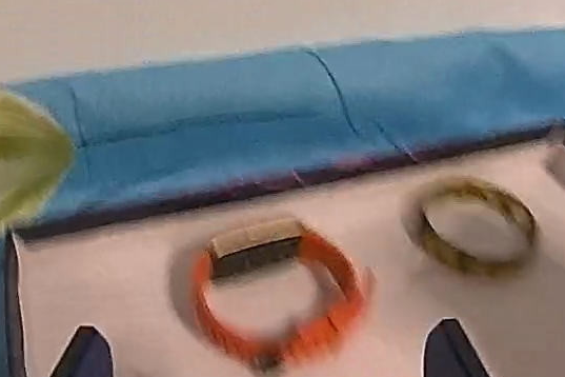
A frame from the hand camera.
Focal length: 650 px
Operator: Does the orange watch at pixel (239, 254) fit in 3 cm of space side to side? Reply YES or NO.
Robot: NO.
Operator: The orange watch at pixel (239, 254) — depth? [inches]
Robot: 10.4 in.
